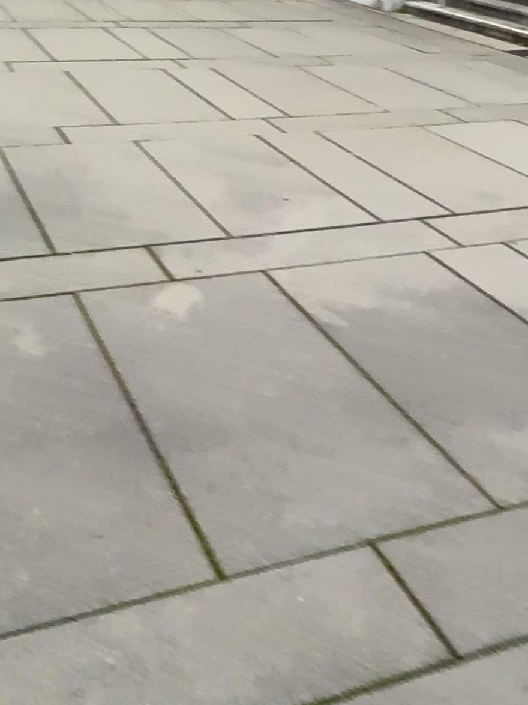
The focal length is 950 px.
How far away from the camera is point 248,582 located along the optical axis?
6.99ft

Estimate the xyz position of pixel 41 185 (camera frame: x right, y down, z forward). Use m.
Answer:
(-1.06, -0.79, 4.60)

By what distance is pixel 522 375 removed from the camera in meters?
3.03

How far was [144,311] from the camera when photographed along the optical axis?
11.2ft

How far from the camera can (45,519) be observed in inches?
91.6

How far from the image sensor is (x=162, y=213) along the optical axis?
433cm

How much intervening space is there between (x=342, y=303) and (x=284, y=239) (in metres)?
0.67

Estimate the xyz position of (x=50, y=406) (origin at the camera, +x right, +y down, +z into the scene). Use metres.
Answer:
(-0.62, 0.16, 2.81)

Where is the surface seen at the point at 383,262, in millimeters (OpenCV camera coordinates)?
(489, -368, 3877)

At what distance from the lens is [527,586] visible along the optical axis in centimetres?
212

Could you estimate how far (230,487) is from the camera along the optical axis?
246 centimetres

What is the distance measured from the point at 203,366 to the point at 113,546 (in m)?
0.92

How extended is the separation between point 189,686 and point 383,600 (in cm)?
47

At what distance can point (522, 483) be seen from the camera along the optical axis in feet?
8.19

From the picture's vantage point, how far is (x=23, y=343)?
3168mm

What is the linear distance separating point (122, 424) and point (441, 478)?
0.90 metres
